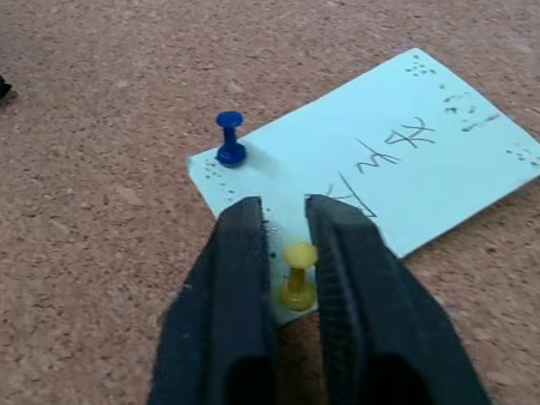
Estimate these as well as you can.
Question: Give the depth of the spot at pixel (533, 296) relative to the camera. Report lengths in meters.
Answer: 0.10 m

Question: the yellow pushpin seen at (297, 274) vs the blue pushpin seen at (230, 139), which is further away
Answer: The blue pushpin

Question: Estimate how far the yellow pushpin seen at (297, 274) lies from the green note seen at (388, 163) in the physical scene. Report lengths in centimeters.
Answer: 4 cm

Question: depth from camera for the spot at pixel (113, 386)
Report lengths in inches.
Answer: 3 in

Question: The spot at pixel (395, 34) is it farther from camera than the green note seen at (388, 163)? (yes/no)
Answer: Yes

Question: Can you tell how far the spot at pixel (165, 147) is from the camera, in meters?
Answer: 0.13 m

